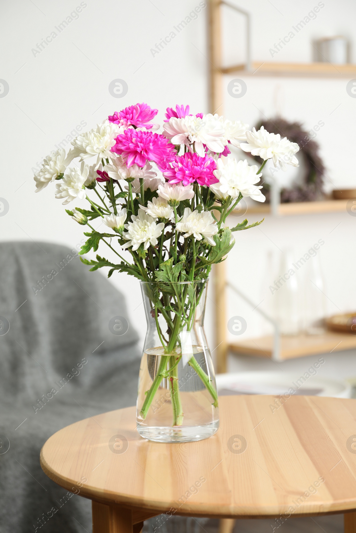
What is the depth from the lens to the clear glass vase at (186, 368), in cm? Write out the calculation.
Opposite edges: (177, 283), (177, 442)
Real size across the line of sight ~ 19.5 cm
Size in pixels = 442 - 283 = 159 px
Focal length ~ 1190 px
Depth = focal length * real size / size in pixels = 1190 * 19.5 / 159 = 145.9 cm
